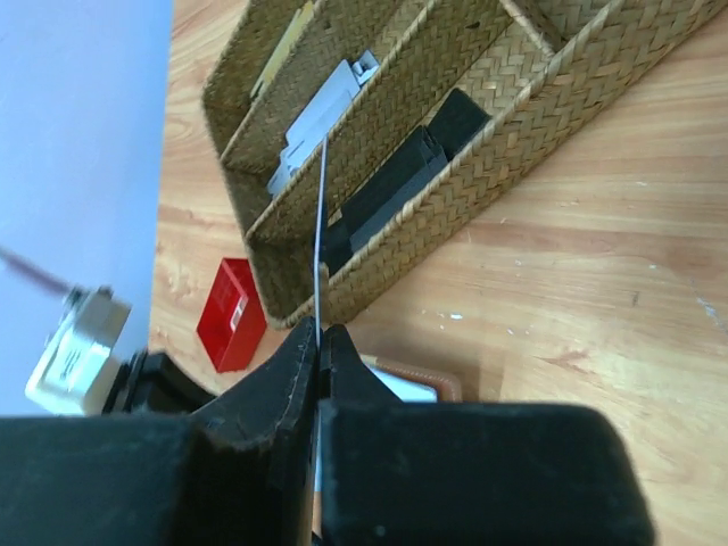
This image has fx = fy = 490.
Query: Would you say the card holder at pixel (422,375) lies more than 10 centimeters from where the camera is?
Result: yes
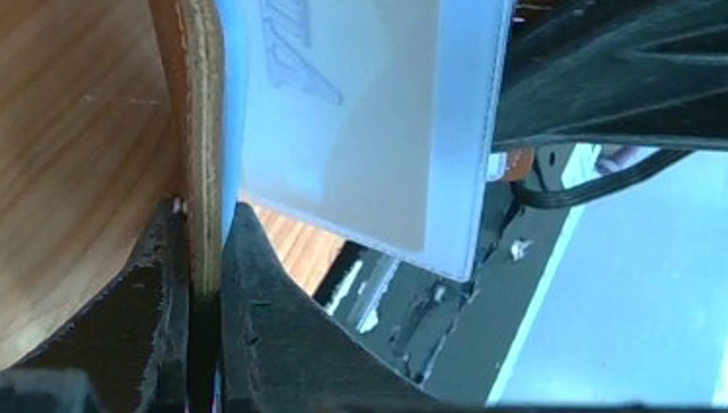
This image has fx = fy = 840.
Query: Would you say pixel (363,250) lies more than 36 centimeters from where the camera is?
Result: no
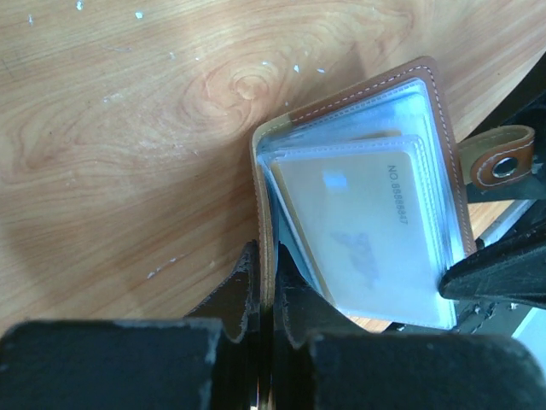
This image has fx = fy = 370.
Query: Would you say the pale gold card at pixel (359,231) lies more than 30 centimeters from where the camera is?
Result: no
